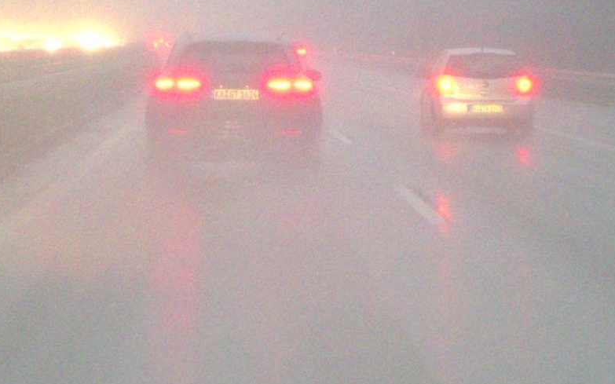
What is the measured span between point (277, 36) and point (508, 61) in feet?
48.4

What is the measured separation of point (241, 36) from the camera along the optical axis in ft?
88.6

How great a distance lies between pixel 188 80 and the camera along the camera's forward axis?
27028 millimetres

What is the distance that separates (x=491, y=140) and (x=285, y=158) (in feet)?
48.3

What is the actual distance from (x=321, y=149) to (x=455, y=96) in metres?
14.7

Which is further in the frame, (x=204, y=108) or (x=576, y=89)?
(x=576, y=89)

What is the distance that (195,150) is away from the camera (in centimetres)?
2697

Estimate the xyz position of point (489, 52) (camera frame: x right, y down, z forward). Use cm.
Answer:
(281, -214, 4148)

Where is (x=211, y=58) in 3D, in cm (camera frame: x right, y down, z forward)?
(-96, -133, 2688)

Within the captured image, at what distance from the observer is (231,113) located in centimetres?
2694

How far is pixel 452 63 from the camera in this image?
1631 inches

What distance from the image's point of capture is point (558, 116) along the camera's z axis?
41395mm

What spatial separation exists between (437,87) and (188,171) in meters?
15.0

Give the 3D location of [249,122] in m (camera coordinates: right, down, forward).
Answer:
(-0.58, -0.70, 26.96)

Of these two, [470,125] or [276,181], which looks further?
[470,125]

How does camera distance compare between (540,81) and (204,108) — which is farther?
(540,81)

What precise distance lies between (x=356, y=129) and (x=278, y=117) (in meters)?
0.81

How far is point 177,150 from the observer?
2690cm

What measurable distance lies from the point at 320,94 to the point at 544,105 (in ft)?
48.8

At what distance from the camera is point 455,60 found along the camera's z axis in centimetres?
4135

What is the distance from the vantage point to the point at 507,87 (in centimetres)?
4135
